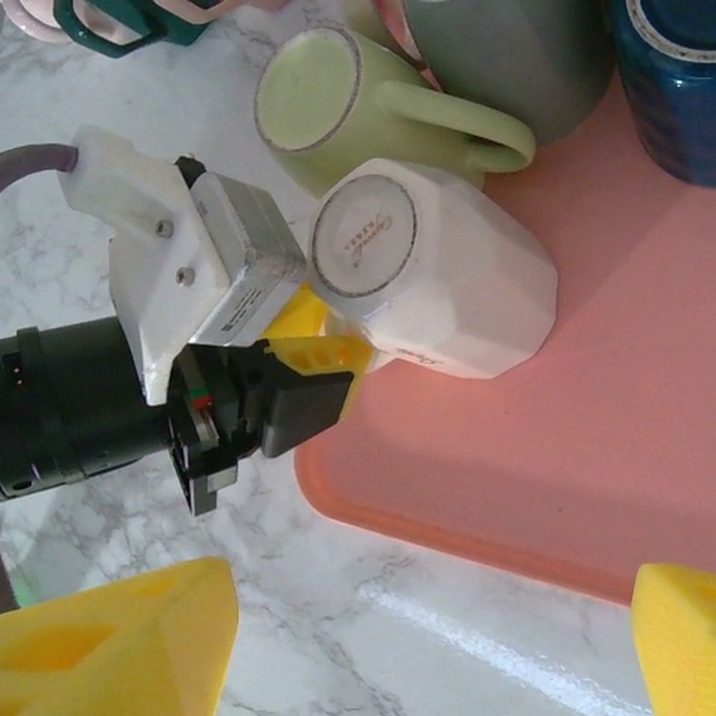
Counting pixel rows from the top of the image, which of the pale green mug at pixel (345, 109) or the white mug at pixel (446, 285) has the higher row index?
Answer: the white mug
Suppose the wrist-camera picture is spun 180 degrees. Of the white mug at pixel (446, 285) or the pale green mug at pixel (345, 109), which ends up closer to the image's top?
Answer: the white mug
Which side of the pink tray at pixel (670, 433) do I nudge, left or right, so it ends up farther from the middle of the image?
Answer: left
